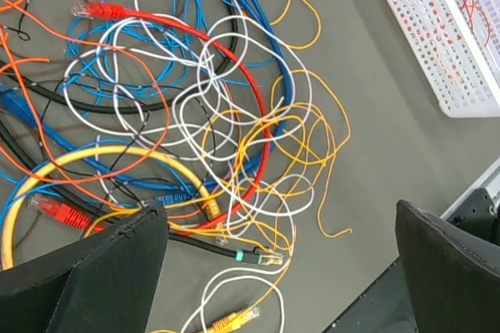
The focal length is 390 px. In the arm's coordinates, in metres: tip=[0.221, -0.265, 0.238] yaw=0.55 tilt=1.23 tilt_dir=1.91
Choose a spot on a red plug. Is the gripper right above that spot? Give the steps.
Red plug: at (61, 211)
Spot straight below the gripper: (150, 249)
Gap right in the picture ≈ -0.072 m
Gap up in the picture ≈ 0.024 m
Picture right, in the arm's axes = (cos(yaw), sin(yaw)) = (cos(0.55), sin(0.55)) = (0.853, 0.523)
Picture up, in the arm's axes = (-sin(yaw), cos(yaw)) = (-0.523, 0.853)
Move = gap right × picture right + gap up × picture up = -0.072 × (0.853, 0.523) + 0.024 × (-0.523, 0.853) = (-0.074, -0.017) m
New position = tip + move = (0.221, -0.265) + (-0.074, -0.017) = (0.147, -0.282) m
Length of the move = √((-0.074)² + (-0.017)²) = 0.076 m
Lined up (within 0.02 m)? 0.076 ≥ 0.02, so no
